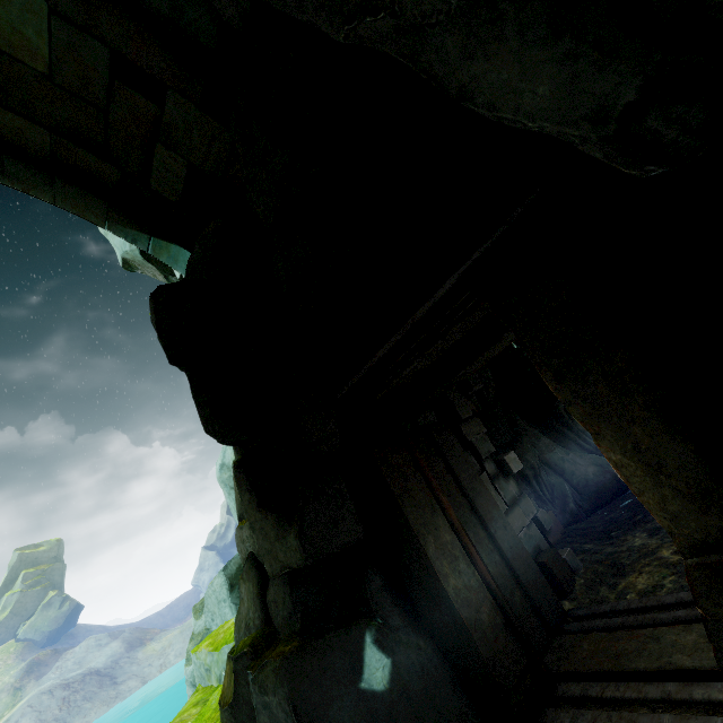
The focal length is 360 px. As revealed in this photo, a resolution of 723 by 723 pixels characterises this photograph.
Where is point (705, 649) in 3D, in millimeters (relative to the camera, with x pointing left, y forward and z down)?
(-2959, 3109, 2473)

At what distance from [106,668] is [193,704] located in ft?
150

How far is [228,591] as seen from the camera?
1139cm

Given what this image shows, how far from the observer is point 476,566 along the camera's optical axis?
13.2 feet

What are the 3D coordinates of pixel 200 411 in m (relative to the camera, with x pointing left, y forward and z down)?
(2.00, 4.49, 0.62)

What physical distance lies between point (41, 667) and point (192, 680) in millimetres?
48638

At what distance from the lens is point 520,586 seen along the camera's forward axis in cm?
463

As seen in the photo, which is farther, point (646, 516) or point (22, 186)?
point (646, 516)

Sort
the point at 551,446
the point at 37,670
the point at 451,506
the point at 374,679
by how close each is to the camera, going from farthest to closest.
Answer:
the point at 37,670 > the point at 551,446 > the point at 451,506 > the point at 374,679

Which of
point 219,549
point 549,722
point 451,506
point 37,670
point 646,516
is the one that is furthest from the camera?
point 219,549

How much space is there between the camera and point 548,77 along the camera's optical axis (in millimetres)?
1399

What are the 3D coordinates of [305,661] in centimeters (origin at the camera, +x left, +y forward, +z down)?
(59, 384, 318)

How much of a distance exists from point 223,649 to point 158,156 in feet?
34.7

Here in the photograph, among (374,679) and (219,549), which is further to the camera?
(219,549)

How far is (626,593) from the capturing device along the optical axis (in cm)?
460

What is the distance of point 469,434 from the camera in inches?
243

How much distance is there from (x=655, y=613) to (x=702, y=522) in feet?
8.35

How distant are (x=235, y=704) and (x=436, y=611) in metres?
3.65

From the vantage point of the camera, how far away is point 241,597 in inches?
233

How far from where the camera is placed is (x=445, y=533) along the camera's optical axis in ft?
13.5

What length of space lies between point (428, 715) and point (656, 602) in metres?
2.76

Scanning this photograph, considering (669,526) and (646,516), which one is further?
(646,516)

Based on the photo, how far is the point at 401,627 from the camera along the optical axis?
13.3 feet
